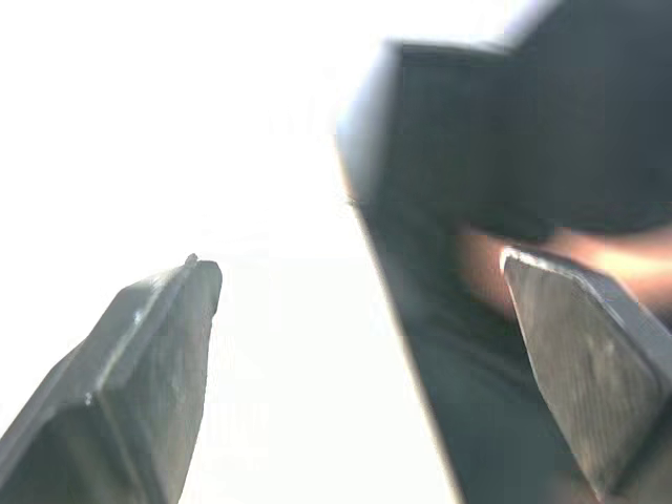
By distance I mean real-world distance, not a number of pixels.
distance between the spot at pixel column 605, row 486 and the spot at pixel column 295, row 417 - 14.7 cm
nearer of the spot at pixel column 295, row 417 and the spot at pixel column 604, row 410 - The spot at pixel column 604, row 410
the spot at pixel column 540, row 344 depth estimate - 8.7 cm
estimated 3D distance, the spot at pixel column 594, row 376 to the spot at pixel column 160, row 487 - 7.3 cm
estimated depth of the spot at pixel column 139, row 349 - 6.0 cm
